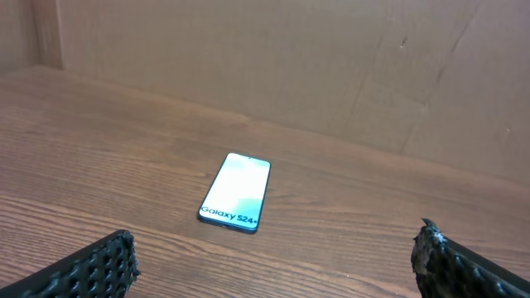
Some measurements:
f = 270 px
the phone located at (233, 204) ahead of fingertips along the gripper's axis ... 0.21 metres.
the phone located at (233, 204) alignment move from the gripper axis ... Left 0.04 metres; down 0.14 metres.
